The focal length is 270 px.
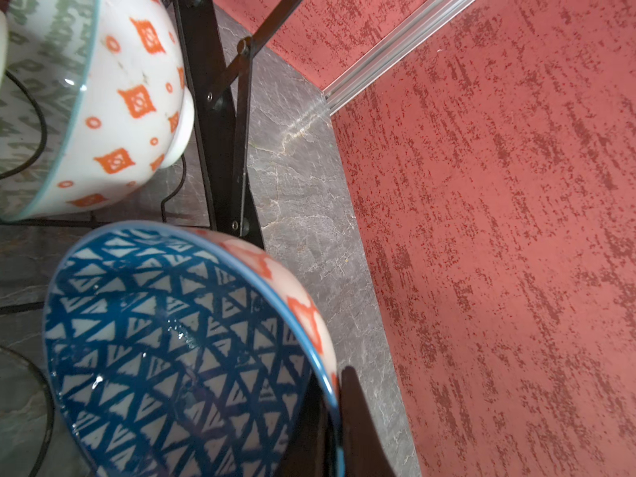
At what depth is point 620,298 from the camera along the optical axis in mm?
288

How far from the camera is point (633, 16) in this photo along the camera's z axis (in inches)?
11.52

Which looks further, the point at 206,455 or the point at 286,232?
the point at 286,232

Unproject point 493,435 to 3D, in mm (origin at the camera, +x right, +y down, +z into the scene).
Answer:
(236, 246, 355)

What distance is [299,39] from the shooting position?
1.426 feet

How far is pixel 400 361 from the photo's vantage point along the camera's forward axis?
443 mm

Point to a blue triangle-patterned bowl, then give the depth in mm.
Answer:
(166,343), 131 mm

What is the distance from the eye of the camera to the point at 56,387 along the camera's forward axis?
107 mm

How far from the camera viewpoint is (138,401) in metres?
0.124

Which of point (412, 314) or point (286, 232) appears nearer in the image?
point (286, 232)

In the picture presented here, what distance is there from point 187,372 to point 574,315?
413 mm

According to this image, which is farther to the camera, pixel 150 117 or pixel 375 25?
pixel 375 25

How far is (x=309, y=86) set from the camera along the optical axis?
45.9 centimetres

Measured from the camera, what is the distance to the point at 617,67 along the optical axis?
0.299 meters

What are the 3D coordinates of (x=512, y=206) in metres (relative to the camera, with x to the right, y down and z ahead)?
(0.268, -0.042, 0.357)

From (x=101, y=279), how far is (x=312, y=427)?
0.302 feet

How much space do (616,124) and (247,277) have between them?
1.488 ft

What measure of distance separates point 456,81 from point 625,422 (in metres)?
0.455
